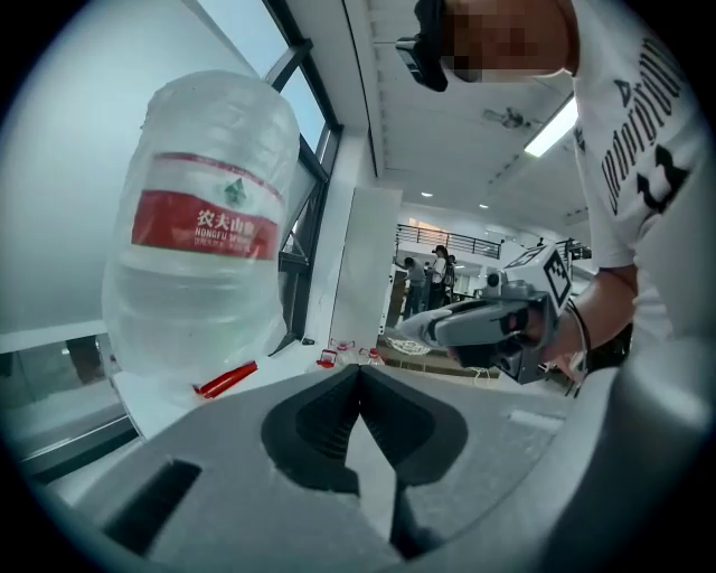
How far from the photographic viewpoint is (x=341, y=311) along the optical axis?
56.91 inches

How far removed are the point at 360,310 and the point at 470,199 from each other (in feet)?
10.224

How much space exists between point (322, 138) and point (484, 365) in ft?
6.805

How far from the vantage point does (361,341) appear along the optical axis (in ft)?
4.637

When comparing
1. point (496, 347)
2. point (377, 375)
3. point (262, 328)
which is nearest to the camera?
point (377, 375)

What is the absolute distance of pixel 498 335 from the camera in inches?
5.15

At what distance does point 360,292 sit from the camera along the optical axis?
4.659 ft

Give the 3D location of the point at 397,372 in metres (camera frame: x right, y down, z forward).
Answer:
(0.024, 0.054, 0.094)

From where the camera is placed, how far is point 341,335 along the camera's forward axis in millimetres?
1441

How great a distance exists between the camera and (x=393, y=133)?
1.704 metres

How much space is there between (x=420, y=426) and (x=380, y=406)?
0.030m

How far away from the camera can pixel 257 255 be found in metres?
0.201

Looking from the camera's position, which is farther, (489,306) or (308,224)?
(308,224)

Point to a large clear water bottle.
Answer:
(203, 234)

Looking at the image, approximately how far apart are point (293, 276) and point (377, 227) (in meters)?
0.859

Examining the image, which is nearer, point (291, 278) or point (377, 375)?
point (377, 375)

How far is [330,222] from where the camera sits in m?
1.446

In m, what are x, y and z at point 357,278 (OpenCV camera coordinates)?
(-0.006, -0.044, 1.423)
